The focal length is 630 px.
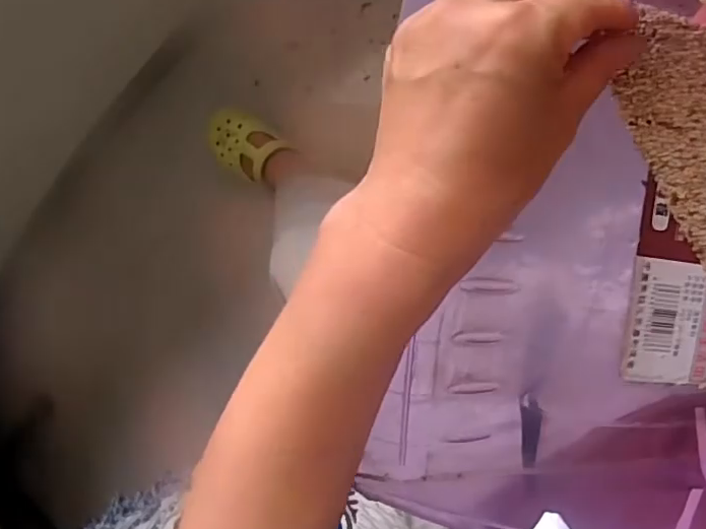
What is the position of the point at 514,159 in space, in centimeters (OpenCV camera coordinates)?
(4.8, -3.3, 18.9)

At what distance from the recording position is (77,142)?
1196 millimetres

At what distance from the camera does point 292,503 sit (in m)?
0.239

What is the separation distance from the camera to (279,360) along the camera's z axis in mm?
232

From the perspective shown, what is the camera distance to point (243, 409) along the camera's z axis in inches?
9.47

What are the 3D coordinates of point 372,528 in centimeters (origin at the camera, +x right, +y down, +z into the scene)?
(1.0, 24.3, 55.0)

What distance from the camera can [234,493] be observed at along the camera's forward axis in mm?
235

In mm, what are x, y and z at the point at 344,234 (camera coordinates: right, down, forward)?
(-3, -10, 218)

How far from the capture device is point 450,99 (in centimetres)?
18.8

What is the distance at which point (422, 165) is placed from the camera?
0.196 m

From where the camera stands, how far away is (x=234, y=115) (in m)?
0.936

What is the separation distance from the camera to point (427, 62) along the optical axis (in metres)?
0.190
